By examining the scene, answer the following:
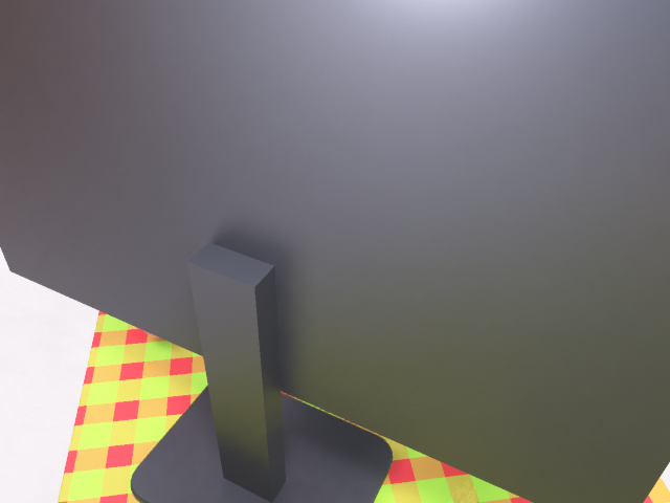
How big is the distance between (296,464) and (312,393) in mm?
152

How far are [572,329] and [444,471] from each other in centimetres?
32.8

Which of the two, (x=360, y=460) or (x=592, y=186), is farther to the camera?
(x=360, y=460)

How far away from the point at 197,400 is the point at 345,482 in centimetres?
18.5

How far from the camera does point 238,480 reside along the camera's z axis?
1.872 ft

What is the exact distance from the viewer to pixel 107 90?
1.299ft

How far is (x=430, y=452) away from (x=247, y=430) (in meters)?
0.156

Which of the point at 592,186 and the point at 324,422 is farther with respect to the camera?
the point at 324,422

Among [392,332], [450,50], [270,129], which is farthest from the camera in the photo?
[392,332]

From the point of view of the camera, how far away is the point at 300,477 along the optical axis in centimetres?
58.5

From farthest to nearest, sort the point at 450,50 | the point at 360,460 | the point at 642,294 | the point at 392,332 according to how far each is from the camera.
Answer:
the point at 360,460, the point at 392,332, the point at 642,294, the point at 450,50

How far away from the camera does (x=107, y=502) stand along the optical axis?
0.571 m

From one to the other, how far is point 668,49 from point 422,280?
6.92 inches

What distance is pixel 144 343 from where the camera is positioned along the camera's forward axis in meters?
0.730

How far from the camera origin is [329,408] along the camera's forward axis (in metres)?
0.481

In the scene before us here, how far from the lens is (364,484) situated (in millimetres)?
580

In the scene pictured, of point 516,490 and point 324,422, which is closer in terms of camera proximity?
point 516,490

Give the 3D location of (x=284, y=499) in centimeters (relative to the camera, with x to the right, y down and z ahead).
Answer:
(-4.8, 23.3, 56.7)

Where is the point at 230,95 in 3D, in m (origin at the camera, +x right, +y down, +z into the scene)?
(-0.060, -0.090, 0.350)

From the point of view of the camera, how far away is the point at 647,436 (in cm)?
34.7

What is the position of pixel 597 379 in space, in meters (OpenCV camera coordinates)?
(0.148, 0.072, 0.341)

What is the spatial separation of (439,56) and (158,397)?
52.3 centimetres

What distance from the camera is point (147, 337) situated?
2.417 ft
